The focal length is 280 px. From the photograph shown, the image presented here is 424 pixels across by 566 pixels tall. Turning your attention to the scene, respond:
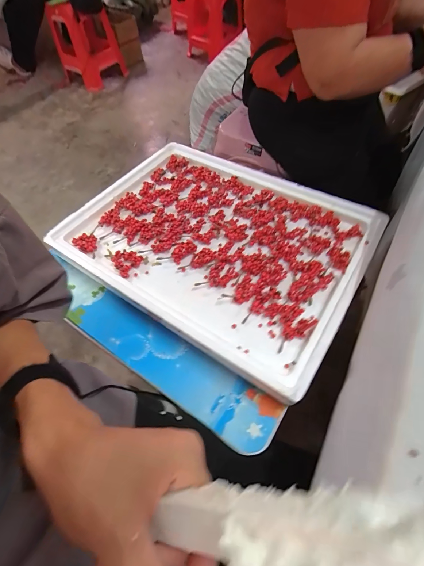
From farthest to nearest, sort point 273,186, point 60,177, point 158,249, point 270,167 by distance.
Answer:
1. point 60,177
2. point 270,167
3. point 273,186
4. point 158,249

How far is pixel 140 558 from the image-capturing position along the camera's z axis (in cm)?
13.7

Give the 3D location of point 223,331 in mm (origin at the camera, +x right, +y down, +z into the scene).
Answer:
(21, 83, 483)

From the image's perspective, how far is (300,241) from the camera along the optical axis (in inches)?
23.70

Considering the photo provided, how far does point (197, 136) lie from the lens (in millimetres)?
1756

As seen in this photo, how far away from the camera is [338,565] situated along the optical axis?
0.091 metres

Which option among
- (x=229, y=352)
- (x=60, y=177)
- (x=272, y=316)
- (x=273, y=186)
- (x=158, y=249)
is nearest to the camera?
(x=229, y=352)

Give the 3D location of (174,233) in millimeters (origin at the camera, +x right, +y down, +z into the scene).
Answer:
(-83, -110, 619)

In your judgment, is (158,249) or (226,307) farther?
(158,249)

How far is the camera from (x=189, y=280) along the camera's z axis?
55.8cm

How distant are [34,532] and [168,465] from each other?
24.3 centimetres

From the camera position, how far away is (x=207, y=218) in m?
0.642

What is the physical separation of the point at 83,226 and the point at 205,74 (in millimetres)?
1239

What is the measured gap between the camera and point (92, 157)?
5.901 feet

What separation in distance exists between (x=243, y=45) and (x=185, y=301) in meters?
1.373

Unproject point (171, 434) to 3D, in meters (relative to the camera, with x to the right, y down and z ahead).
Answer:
(-0.026, 0.096, 0.177)

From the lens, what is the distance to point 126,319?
0.551m

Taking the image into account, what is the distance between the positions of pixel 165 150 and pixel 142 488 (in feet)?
2.717

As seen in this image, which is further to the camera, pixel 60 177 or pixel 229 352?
pixel 60 177

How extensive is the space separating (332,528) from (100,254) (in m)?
0.603

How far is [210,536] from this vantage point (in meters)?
0.130

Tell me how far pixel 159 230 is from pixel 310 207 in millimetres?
349

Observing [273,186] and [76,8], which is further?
[76,8]
